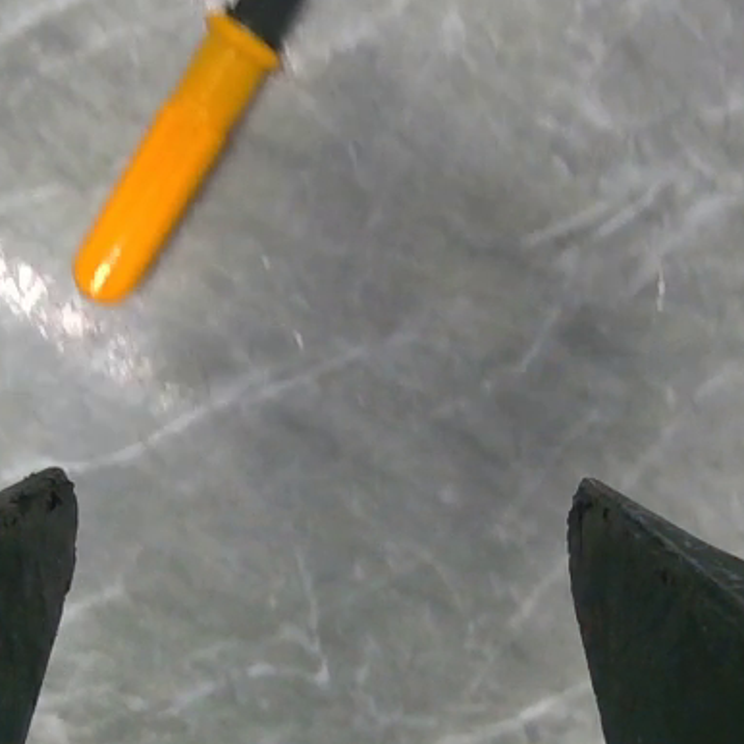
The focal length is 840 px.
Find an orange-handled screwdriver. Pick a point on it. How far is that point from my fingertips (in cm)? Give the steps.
Where the fingertips would meet: pixel (320, 490), depth ≈ 14.9 cm
Orange-handled screwdriver: pixel (234, 60), depth ≈ 18.4 cm
Forward = object depth - fingertip depth = 18.4 - 14.9 = 3.5 cm
Right of the fingertips ≈ -2.1 cm
Down from the fingertips ≈ -9.1 cm
Straight-line distance = √(forward² + right² + down²) = √(3.5² + (-2.1)² + (-9.1)²) = 10.0 cm
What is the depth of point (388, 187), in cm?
20.8
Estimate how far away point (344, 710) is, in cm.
25.5
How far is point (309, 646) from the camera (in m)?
0.248
